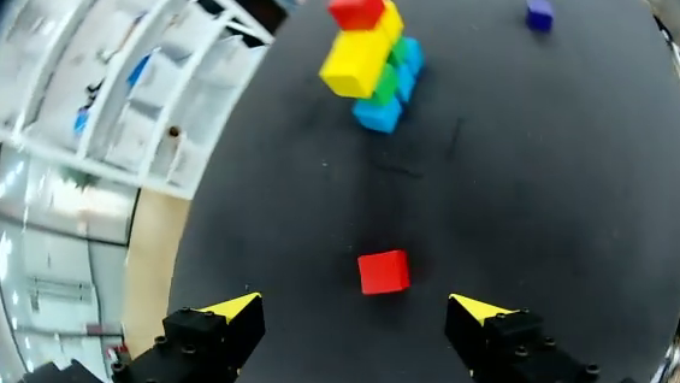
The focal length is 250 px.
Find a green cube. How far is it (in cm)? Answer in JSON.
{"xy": [385, 88], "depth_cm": 19.3}
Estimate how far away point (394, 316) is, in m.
0.198
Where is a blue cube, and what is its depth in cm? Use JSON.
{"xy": [374, 116], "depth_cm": 21.4}
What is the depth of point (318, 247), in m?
0.243
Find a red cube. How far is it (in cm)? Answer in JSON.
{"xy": [385, 269], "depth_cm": 18.1}
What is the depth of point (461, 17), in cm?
22.8
